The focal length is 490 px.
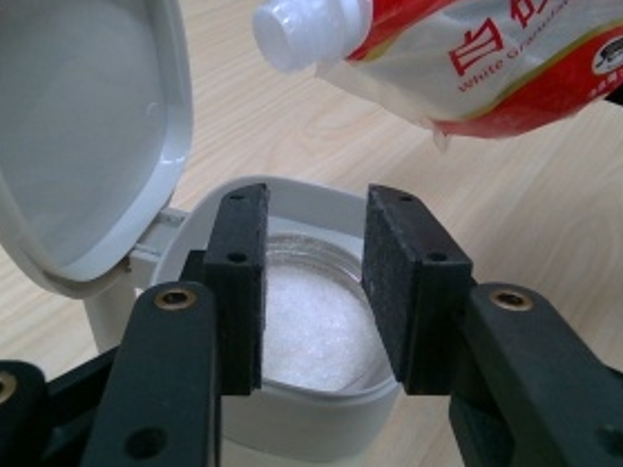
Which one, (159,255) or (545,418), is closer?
(545,418)

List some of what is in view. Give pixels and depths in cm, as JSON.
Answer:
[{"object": "sugar jar", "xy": [304, 405], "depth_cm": 11.3}]

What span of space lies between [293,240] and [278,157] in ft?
0.602

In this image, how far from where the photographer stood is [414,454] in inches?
8.19

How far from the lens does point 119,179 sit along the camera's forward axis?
0.448 ft

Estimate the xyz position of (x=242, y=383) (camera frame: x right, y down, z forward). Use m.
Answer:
(-0.012, 0.026, 0.084)

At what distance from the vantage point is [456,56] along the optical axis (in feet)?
0.564

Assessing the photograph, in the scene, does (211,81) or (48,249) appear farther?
(211,81)

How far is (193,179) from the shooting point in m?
0.317

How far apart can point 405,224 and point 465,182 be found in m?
0.263

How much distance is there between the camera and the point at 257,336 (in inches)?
3.28

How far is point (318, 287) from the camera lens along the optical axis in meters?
0.161

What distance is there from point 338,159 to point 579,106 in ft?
0.534

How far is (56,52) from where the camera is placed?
0.337 feet

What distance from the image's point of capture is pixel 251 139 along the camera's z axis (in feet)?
1.164

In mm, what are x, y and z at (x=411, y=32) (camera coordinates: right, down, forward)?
(32, -65, 157)

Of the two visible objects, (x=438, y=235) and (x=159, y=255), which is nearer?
(x=438, y=235)

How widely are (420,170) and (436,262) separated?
27.4 cm
